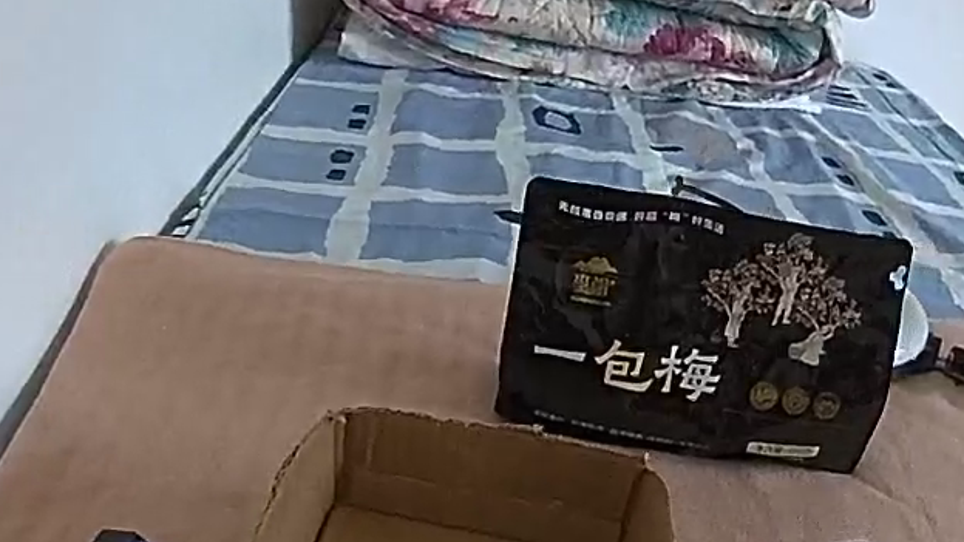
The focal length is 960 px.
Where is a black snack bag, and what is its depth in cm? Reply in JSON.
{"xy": [705, 328], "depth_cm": 53.9}
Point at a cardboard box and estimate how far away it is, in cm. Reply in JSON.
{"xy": [448, 502], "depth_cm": 47.2}
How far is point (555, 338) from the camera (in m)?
0.542
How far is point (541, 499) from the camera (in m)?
0.468
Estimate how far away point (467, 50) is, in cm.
121.8
